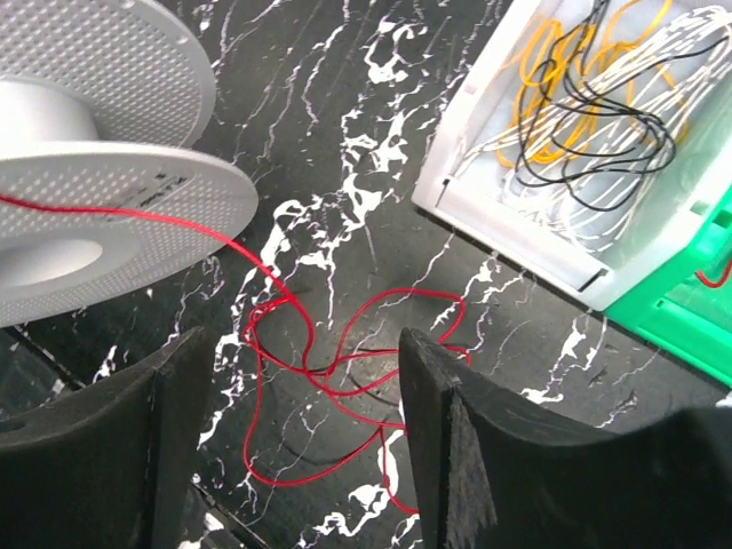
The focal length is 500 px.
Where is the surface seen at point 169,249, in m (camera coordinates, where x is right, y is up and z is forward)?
(-0.098, 0.012, 0.240)

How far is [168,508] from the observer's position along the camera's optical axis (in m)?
0.103

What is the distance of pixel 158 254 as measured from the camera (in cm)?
23.8

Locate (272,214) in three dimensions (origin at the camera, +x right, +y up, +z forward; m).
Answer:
(-0.065, 0.041, 0.339)

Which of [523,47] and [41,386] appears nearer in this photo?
[523,47]

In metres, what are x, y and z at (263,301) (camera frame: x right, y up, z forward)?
(-0.072, -0.019, 0.342)

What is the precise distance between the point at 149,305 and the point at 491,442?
1.118 feet

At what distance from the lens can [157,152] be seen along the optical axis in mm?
148

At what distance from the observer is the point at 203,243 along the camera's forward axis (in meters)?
0.251

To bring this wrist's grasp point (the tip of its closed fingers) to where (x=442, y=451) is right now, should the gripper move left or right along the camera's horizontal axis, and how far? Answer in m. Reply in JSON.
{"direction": "right", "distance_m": 0.034}

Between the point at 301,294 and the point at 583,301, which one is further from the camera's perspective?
the point at 301,294

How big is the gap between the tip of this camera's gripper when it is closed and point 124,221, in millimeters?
92

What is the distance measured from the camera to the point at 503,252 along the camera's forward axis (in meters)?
0.281

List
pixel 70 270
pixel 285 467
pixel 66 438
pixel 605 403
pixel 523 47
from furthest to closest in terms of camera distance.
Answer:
pixel 285 467
pixel 605 403
pixel 523 47
pixel 70 270
pixel 66 438

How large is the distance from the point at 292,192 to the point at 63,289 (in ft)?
0.514

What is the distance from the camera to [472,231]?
0.926 feet

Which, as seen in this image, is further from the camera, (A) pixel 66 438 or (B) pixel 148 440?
(B) pixel 148 440

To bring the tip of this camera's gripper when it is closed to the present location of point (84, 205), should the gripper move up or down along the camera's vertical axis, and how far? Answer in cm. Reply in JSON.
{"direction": "up", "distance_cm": 4.2}

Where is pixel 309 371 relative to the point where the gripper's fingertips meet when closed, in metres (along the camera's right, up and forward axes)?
(-0.020, -0.047, 0.189)

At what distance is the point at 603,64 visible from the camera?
0.917 feet

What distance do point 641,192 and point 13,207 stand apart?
0.292 m

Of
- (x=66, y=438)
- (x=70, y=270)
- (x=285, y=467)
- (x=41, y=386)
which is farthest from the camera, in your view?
(x=41, y=386)

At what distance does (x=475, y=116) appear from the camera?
0.254m

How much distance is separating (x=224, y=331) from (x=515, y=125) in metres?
0.233

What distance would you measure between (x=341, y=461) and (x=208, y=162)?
237 mm

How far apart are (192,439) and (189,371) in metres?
0.018

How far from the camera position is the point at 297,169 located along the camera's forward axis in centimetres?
33.5
